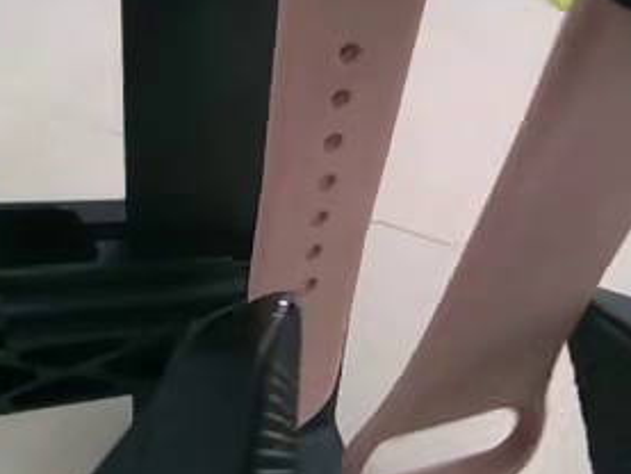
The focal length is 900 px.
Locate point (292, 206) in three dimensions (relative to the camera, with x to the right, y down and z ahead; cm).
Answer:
(-0.3, -0.4, 11.5)

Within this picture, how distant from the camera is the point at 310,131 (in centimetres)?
10.8

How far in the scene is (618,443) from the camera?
3.22 inches

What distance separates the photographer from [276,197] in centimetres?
11.4

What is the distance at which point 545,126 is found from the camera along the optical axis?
0.249 ft

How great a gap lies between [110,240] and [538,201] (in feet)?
0.297

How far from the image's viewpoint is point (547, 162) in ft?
0.251

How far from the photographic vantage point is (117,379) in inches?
5.72

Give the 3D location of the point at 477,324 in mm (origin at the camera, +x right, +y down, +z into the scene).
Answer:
(16, 9, 91)

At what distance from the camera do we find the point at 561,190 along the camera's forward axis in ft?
0.255

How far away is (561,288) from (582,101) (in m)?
0.020

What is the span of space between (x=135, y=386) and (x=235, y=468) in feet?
0.284

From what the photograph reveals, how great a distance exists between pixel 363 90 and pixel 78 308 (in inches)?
2.27

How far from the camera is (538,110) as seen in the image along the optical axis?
76 millimetres

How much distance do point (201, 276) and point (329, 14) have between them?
6.4 centimetres

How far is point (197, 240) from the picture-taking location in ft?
0.518

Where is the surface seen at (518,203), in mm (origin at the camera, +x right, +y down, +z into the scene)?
(18, -3, 79)
